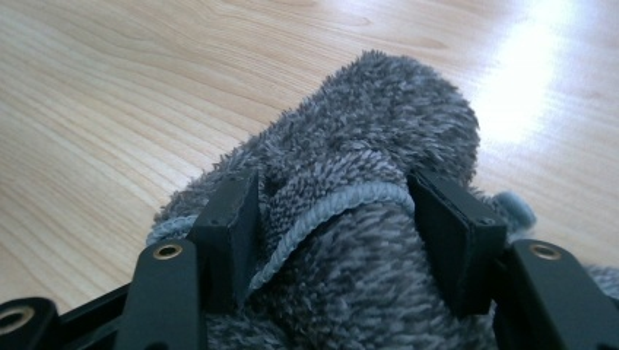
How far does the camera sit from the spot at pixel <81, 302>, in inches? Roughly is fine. The depth is 4 in.
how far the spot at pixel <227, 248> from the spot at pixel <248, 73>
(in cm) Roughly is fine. 13 cm
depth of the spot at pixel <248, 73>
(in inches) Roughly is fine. 7 in from the camera.
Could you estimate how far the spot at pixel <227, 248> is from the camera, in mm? The spot at pixel <227, 248> sits about 68 mm away.
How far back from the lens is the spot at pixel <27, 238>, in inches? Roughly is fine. It's roughly 5 in from the lens.
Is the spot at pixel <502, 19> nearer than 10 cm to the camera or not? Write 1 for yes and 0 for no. 0
